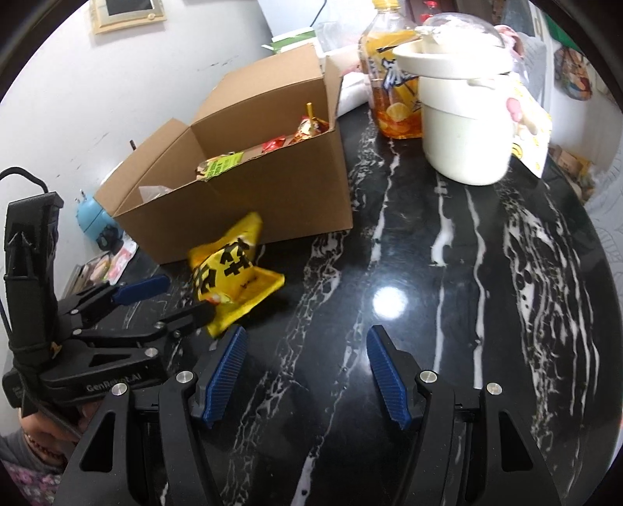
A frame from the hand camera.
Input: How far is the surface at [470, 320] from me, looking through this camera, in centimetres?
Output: 12 centimetres
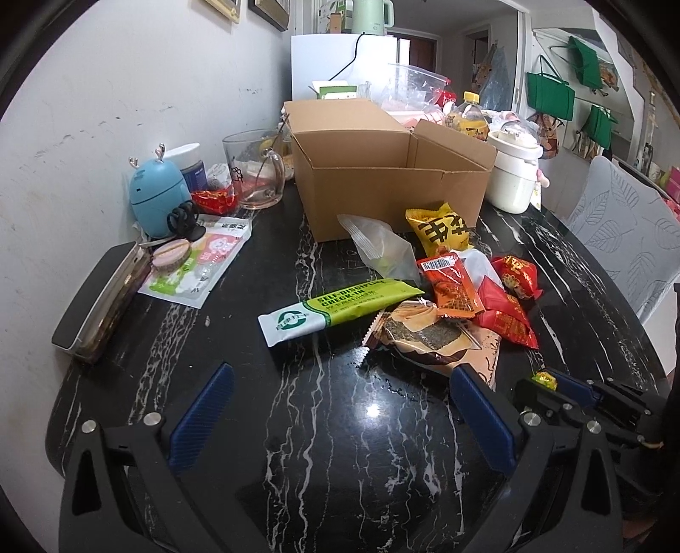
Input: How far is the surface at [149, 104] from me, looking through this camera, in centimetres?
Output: 25 centimetres
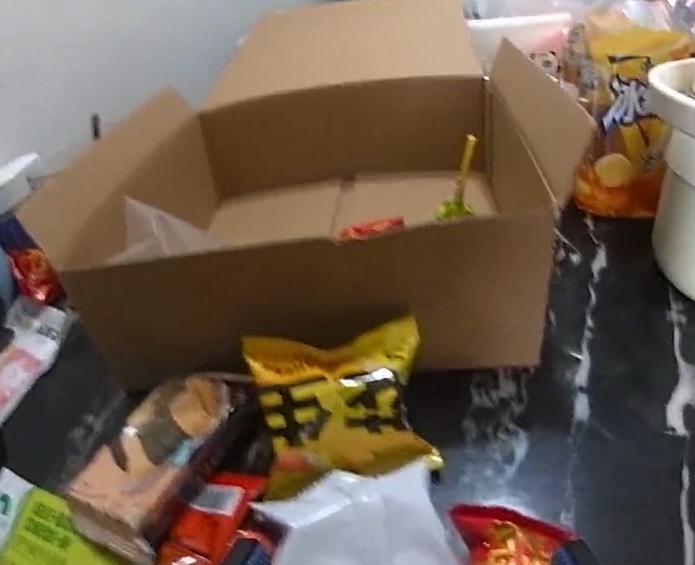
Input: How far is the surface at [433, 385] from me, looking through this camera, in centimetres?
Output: 24 centimetres
